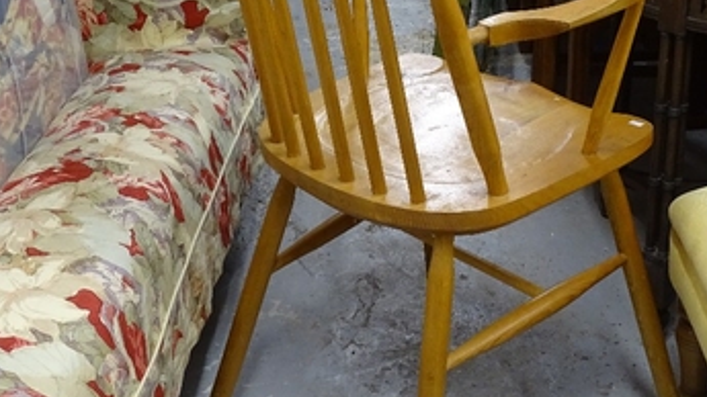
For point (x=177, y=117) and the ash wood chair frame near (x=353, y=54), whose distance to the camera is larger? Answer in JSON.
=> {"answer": "point (x=177, y=117)"}
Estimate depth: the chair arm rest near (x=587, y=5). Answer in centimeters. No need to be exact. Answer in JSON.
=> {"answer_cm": 170}
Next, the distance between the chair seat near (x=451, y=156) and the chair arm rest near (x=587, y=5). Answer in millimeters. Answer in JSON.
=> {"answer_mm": 257}
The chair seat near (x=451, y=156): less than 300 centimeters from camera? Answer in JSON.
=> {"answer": true}
